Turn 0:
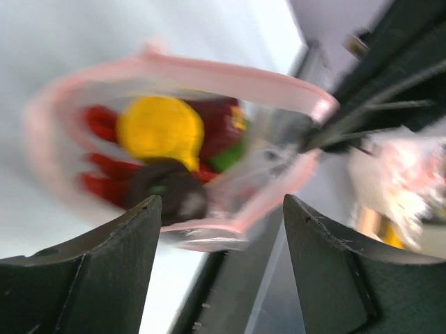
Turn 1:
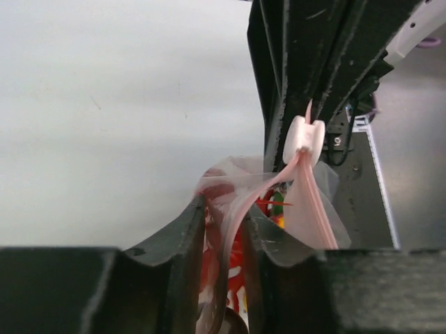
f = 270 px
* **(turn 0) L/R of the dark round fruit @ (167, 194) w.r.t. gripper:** left
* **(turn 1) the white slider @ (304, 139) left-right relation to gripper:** right
